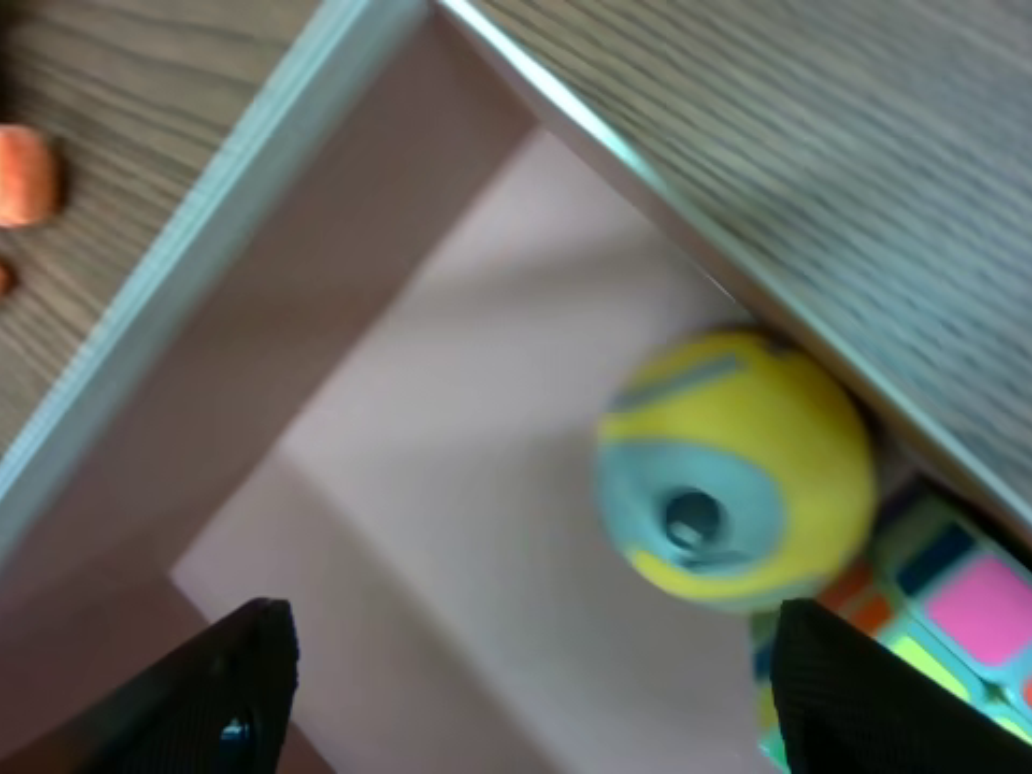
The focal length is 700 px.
Tell me the width of the round yellow toy in the real world. [centimetres] A rough figure will do.
=> 5
Estimate depth: the round yellow toy. [centimetres] A rough figure will do.
=> 13
